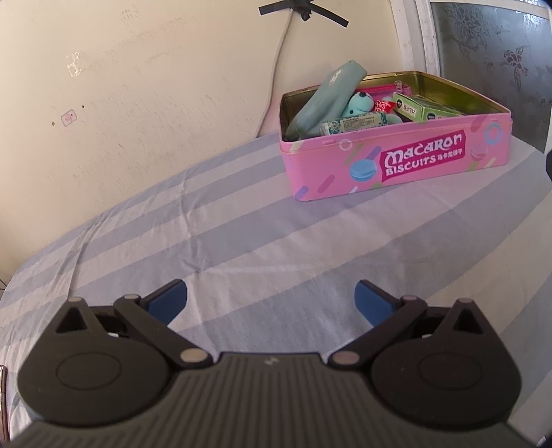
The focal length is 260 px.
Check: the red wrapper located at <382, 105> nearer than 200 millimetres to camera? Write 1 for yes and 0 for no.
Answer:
0
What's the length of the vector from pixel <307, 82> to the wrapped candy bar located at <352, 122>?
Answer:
275 millimetres
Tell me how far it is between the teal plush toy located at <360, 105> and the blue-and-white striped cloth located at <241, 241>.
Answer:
238 millimetres
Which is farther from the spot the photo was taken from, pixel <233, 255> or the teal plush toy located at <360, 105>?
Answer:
the teal plush toy located at <360, 105>
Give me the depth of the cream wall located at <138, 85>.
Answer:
369 millimetres
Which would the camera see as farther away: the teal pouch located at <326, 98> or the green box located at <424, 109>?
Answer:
the teal pouch
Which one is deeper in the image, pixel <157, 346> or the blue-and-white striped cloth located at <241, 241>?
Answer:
the blue-and-white striped cloth located at <241, 241>
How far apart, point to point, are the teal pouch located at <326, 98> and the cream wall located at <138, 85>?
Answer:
331 millimetres
